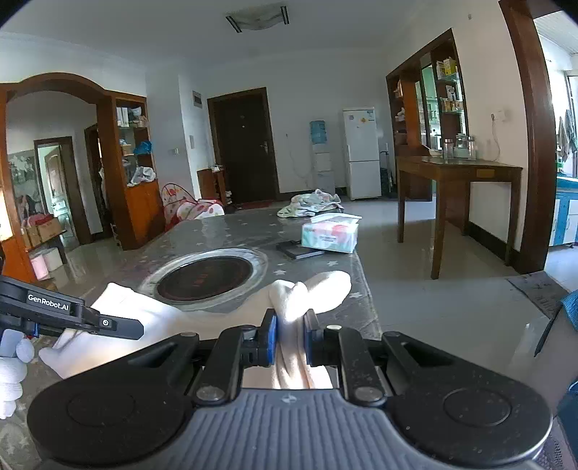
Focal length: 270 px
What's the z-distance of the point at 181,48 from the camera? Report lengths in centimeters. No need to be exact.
297 centimeters
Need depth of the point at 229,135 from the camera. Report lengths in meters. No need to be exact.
4.28 meters
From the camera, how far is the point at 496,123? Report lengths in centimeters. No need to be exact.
144 centimeters
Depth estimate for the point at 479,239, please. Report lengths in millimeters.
2006 millimeters
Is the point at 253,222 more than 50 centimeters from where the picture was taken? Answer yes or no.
yes
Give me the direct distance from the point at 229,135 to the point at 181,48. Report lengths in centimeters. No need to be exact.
180 centimeters
